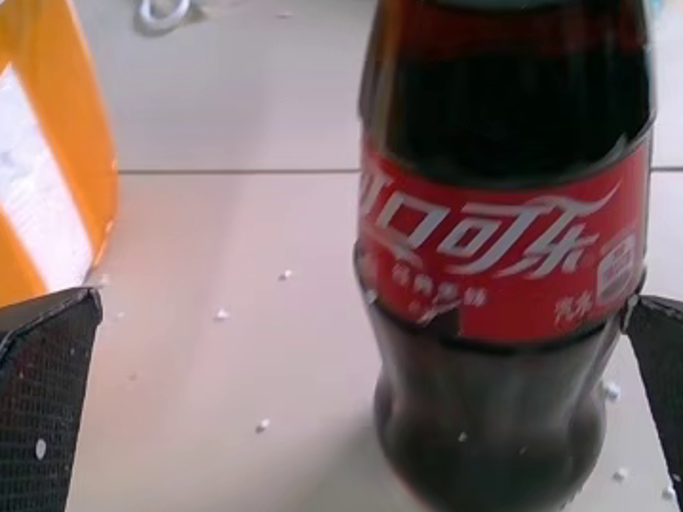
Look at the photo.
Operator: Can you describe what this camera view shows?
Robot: A bottle of dark liquid with a red label stands on a pale tiled surface between two black gripper fingers. Small white specks are scattered around it. Part of an orange and white object shows at the left edge.
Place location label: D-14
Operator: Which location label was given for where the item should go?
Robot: D-14
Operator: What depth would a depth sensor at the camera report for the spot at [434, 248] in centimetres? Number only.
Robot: 13.3
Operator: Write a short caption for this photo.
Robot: A gripper's black fingers are positioned on either side of a cola bottle on a light tiled surface.
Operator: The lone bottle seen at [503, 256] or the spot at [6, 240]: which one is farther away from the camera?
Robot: spot at [6, 240]
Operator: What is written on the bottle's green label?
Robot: The label is red, not green, and it has white Chinese writing that includes 可口可乐.
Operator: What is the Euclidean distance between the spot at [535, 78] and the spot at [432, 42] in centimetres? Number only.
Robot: 1.6
